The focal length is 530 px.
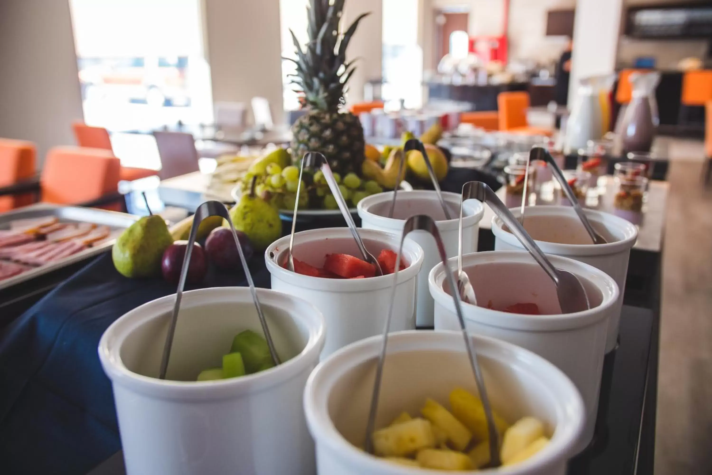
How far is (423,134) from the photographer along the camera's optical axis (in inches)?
74.5

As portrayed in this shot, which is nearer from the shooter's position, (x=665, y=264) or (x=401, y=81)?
(x=665, y=264)

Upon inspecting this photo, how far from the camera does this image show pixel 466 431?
360mm

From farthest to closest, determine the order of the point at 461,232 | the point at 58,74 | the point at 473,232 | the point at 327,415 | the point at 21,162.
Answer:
the point at 58,74 → the point at 21,162 → the point at 473,232 → the point at 461,232 → the point at 327,415

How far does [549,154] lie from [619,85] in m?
6.87

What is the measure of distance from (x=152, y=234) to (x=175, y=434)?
514 mm

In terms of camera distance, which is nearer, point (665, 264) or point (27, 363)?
point (27, 363)

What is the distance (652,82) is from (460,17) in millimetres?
8762

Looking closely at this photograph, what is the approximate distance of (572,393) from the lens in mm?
321

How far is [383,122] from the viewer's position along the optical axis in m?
2.52

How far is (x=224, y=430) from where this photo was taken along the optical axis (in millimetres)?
335

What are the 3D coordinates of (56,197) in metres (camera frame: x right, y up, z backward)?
(-1.38, 0.18, -2.44)

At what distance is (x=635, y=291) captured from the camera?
37.7 inches

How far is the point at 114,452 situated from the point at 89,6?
4.56 meters

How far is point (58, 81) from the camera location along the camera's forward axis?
12.4ft

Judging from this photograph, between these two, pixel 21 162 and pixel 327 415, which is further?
pixel 21 162

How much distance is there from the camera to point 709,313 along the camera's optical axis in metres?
2.25

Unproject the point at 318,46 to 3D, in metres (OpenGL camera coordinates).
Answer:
(-0.08, 0.40, -1.11)

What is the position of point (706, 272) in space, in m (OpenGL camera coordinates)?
(1.79, -0.18, -2.71)

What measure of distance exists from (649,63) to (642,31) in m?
0.46

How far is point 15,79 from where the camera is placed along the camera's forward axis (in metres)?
3.56

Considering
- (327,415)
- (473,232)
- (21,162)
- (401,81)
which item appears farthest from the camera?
(401,81)

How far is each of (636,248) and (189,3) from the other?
4.79 meters
